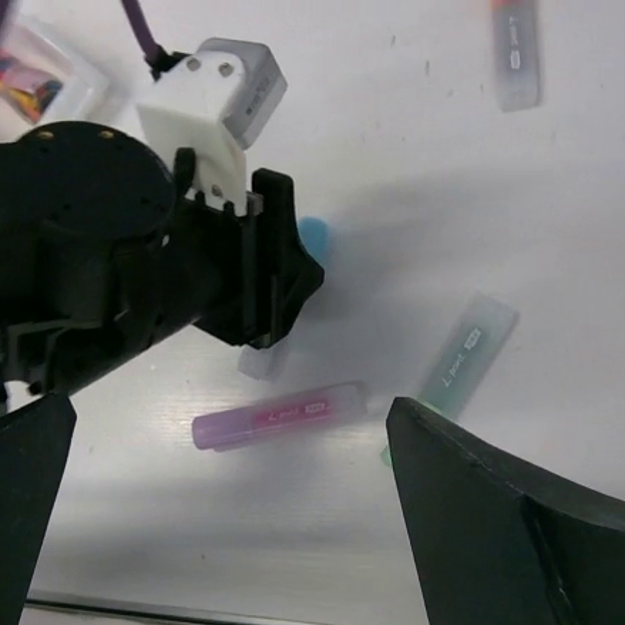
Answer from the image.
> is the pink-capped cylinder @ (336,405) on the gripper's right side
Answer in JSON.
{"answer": true}
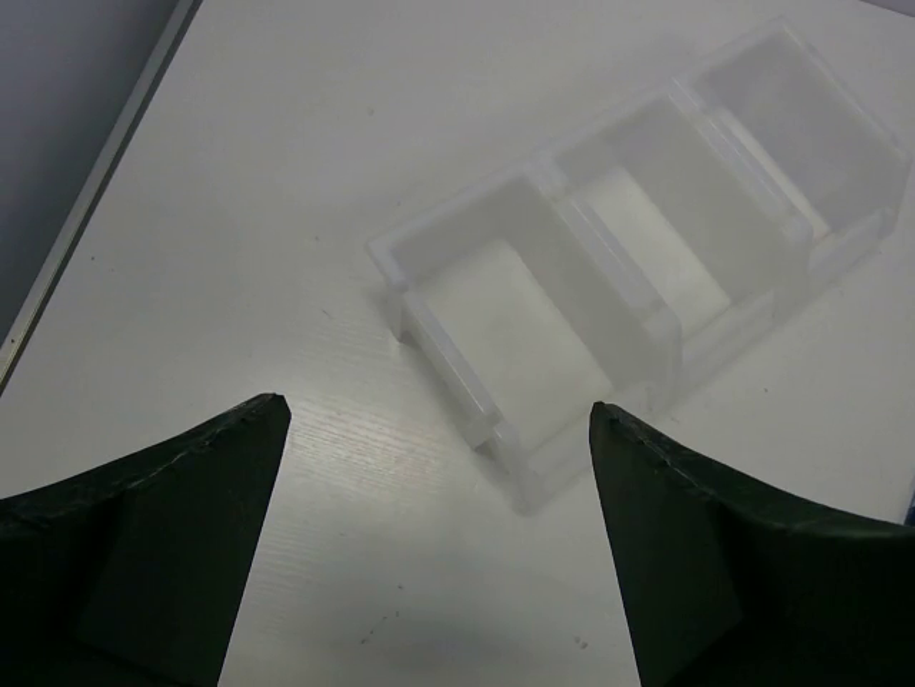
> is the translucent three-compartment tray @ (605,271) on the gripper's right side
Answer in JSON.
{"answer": true}
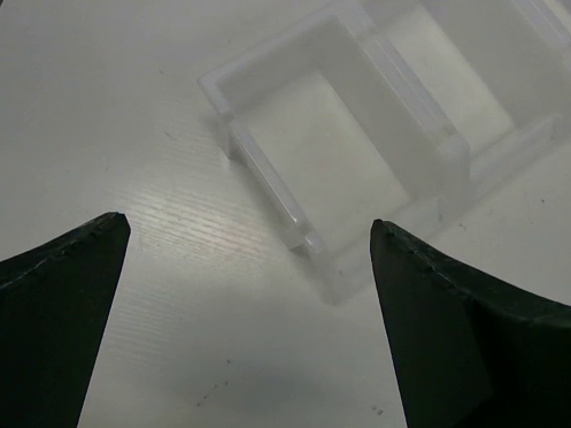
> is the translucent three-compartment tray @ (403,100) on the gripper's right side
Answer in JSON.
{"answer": true}
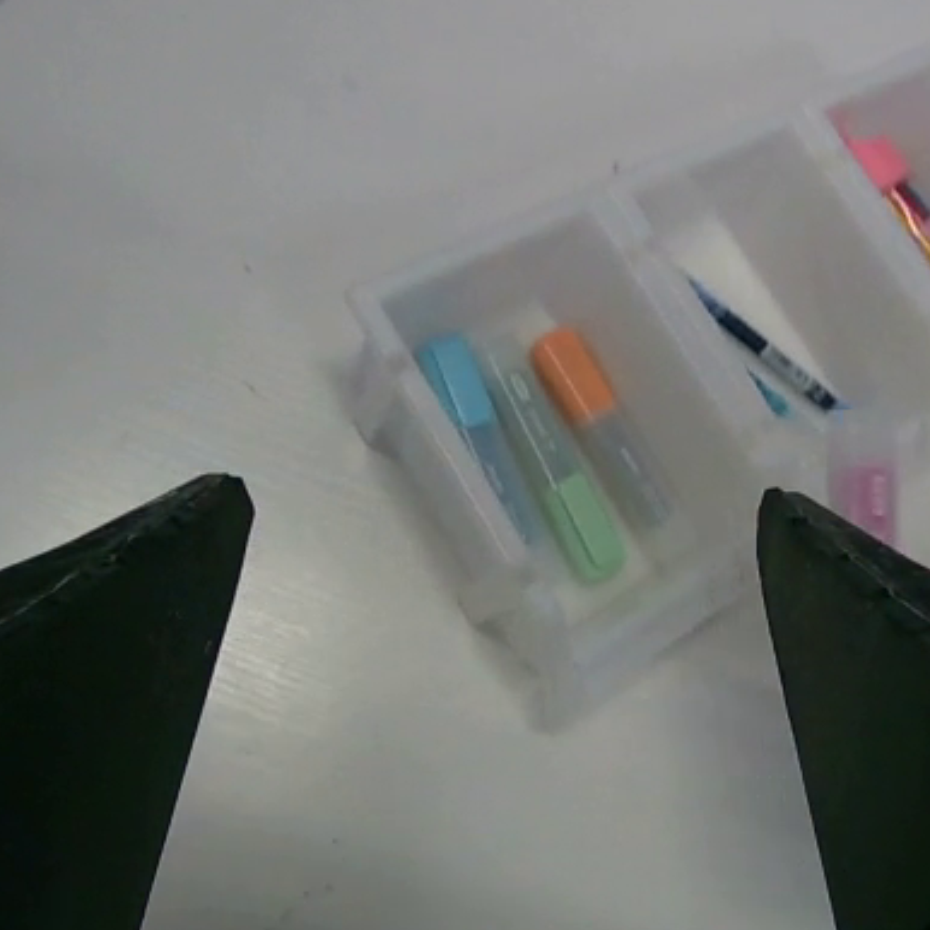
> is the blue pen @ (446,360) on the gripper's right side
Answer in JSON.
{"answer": false}
